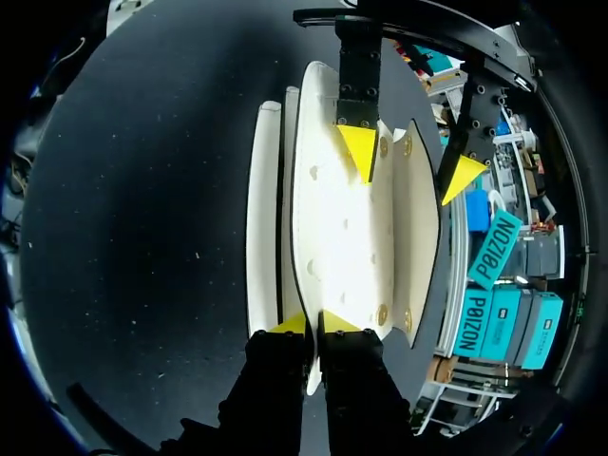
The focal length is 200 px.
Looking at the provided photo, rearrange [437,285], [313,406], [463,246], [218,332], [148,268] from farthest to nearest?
[463,246] > [437,285] > [313,406] > [218,332] > [148,268]

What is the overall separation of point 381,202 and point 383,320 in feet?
0.351

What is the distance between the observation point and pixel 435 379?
664 mm

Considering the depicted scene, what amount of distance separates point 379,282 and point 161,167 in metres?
0.184

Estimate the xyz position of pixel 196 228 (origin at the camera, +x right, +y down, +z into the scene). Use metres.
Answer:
(-0.071, -0.004, 0.106)

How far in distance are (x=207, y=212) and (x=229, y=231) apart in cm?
1.9

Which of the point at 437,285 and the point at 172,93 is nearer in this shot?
the point at 172,93

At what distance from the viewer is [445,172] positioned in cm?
10.5

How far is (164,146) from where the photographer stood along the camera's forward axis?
0.090 meters

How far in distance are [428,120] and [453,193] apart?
479mm

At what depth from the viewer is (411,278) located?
148 mm

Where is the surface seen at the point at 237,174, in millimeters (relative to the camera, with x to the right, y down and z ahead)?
(-51, -41, 123)

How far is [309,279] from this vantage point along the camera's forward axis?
105 mm

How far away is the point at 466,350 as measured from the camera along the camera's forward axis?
2.138ft

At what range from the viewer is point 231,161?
120 millimetres

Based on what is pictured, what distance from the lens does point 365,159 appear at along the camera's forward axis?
0.113m

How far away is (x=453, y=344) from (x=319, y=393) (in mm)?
916

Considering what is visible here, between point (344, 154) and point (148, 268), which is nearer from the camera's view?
point (148, 268)

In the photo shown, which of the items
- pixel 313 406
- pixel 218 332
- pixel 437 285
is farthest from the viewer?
pixel 437 285

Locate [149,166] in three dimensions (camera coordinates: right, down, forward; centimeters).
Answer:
(-9.9, -4.1, 8.5)

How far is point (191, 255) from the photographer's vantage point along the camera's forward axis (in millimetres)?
104

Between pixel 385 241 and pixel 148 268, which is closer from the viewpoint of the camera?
pixel 148 268

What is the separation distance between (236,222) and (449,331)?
1018 millimetres
